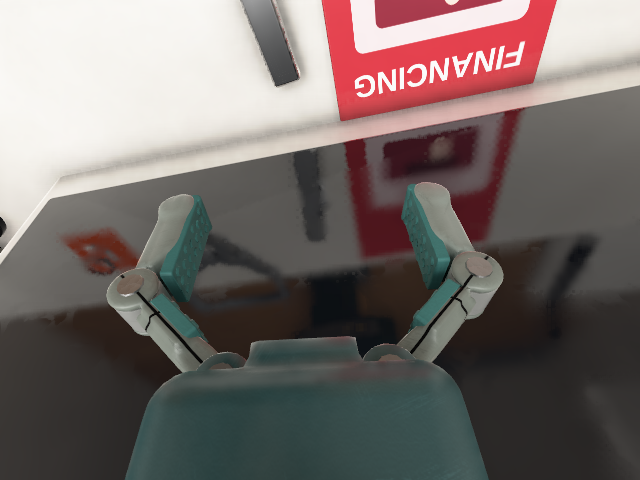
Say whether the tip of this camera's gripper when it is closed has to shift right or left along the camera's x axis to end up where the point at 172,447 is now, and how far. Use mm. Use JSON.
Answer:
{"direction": "left", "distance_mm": 17}

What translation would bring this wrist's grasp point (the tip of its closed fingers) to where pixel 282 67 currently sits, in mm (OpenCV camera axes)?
(-33, -162, 216)

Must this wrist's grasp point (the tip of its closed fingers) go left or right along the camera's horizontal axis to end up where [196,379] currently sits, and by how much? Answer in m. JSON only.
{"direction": "left", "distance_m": 0.017}

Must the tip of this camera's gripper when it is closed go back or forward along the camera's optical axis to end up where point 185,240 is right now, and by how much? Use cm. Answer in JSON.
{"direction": "back", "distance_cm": 1.9}

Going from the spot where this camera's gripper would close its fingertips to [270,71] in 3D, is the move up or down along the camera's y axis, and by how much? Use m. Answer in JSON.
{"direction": "up", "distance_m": 0.159}

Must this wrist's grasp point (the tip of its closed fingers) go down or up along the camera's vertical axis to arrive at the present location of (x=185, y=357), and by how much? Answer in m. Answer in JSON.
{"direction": "down", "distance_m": 0.040}

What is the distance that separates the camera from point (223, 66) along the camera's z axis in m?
0.350

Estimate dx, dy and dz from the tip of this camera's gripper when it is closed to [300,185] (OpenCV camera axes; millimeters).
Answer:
(-12, -35, 174)

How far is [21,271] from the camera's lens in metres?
0.288

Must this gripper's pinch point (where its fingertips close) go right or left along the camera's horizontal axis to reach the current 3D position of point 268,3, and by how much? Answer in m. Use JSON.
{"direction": "left", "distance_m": 0.041}

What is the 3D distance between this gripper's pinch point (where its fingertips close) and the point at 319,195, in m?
0.162

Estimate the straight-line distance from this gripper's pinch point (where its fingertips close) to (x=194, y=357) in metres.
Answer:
0.063

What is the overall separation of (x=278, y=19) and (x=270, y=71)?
4.7 centimetres

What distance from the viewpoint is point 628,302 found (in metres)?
0.175

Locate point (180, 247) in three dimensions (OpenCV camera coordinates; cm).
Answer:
(-4.1, 0.2, 9.7)

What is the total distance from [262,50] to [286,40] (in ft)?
0.083

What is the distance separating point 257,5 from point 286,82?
7.1 cm

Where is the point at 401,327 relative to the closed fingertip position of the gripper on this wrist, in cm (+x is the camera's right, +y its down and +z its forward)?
(5.2, 6.3, 7.1)

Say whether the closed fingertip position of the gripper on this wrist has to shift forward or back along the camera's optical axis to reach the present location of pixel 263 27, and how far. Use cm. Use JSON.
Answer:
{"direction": "forward", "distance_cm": 19.0}

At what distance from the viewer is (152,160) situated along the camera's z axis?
1.393ft
